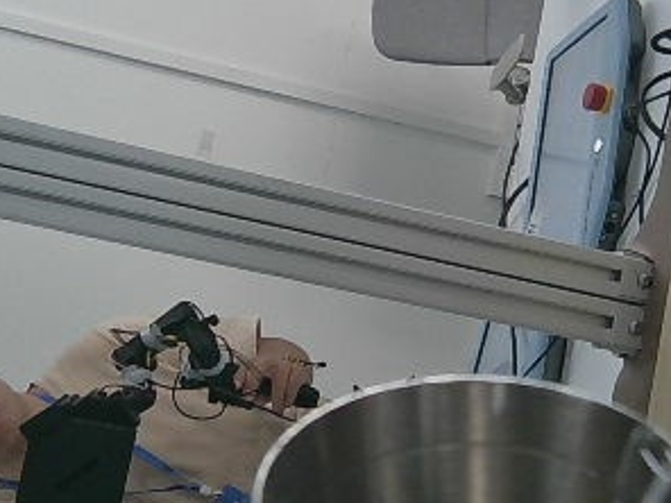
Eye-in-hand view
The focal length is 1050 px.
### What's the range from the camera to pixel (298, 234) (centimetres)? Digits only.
66.4

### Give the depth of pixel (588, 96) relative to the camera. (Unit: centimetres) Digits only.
106.7

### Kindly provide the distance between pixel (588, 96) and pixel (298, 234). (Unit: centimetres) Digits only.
51.3

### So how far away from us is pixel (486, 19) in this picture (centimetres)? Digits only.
227.3

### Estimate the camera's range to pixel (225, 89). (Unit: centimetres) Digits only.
265.2

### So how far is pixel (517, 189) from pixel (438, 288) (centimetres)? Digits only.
68.7

